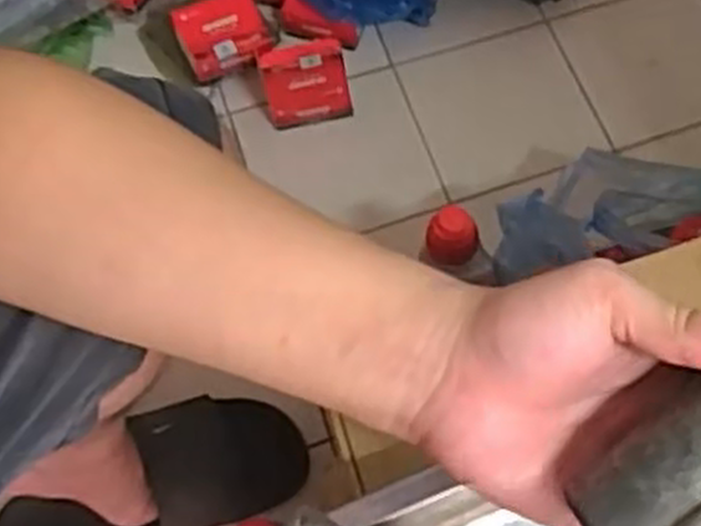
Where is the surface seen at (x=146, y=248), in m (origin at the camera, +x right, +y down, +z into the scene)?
(-0.073, -0.006, 0.367)

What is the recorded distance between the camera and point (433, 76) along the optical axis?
115.7 cm

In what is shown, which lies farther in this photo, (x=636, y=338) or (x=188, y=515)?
(x=188, y=515)

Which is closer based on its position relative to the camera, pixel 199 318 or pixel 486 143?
pixel 199 318

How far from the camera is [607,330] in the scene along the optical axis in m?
0.326

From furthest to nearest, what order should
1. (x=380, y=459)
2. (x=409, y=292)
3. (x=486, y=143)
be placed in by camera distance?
1. (x=486, y=143)
2. (x=380, y=459)
3. (x=409, y=292)

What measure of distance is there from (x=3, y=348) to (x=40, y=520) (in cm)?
51.9

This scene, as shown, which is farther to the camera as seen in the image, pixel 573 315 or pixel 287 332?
pixel 287 332

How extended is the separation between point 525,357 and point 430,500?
0.490ft

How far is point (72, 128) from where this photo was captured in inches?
14.68

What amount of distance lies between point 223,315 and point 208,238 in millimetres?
29

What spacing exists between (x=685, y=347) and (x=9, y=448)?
0.320m

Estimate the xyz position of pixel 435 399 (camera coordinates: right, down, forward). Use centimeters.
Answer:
(3.0, 4.8, 35.0)

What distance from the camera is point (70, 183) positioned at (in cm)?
37.1

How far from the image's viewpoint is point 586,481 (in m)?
0.334

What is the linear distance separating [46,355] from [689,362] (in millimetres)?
283

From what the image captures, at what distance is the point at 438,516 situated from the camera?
0.463 m

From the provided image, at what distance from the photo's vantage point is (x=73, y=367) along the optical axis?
0.474 m

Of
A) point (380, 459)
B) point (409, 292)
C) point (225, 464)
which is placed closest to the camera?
point (409, 292)

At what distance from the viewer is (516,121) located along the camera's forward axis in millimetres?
1144

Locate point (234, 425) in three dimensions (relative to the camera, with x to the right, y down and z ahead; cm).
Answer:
(-10.6, 15.0, 94.6)

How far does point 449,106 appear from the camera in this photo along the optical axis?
3.778 ft
